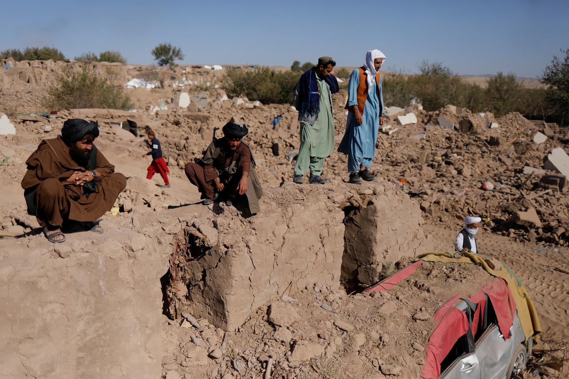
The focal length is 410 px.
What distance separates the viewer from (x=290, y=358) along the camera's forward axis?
3023mm

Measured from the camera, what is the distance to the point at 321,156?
5.00 m

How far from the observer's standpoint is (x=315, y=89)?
4.70 metres

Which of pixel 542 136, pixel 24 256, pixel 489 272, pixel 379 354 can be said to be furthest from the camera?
pixel 542 136

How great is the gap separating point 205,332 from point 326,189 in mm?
1970

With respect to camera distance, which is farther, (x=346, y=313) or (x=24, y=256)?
(x=346, y=313)

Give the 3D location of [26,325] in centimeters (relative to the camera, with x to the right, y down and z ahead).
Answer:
(-146, 77, 235)

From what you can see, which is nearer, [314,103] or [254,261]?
[254,261]

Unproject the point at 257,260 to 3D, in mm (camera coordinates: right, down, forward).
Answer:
(-230, 600, 3498)

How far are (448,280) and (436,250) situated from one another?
3504 mm

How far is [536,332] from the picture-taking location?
4543 millimetres

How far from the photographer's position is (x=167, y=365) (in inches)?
116

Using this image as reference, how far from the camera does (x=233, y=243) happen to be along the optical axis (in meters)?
3.35

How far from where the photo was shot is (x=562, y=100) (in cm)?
2144

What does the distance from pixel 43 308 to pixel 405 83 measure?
72.6 ft

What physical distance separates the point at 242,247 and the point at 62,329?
138 centimetres

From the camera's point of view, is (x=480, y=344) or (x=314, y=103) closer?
(x=480, y=344)

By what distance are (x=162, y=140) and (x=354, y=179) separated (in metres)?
9.14

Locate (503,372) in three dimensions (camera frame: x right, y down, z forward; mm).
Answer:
(2027, 1692, 3842)

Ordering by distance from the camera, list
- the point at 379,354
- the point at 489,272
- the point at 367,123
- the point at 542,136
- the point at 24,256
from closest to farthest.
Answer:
the point at 24,256, the point at 379,354, the point at 489,272, the point at 367,123, the point at 542,136

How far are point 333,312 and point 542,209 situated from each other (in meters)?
7.40

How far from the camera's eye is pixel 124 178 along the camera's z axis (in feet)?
10.4

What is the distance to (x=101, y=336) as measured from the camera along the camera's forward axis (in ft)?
8.58
